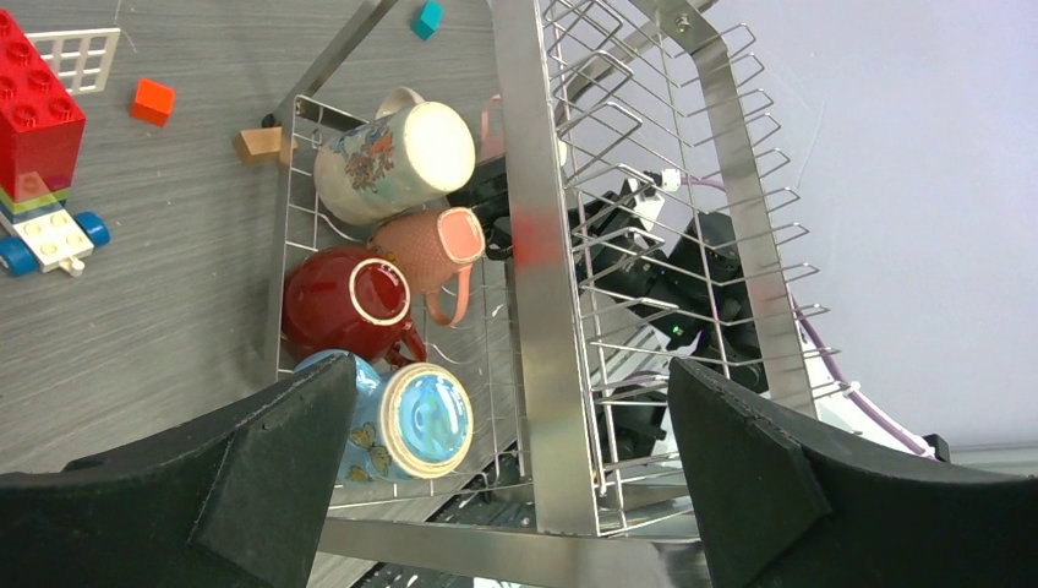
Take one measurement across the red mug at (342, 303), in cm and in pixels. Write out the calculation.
True size ≈ 10.0 cm
Edges: (284, 300), (409, 308)
Apparent size = √((409 - 284)² + (308 - 300)²) = 125 px
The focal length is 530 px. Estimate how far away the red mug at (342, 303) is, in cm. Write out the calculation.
Distance = focal length · true size / apparent size = 530 · 10.0 / 125 = 42.4 cm
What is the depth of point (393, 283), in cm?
43.7
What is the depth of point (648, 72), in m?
0.804
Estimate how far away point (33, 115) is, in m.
0.270
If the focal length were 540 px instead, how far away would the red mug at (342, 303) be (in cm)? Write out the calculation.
Distance = focal length · true size / apparent size = 540 · 10.0 / 125 = 43.2 cm
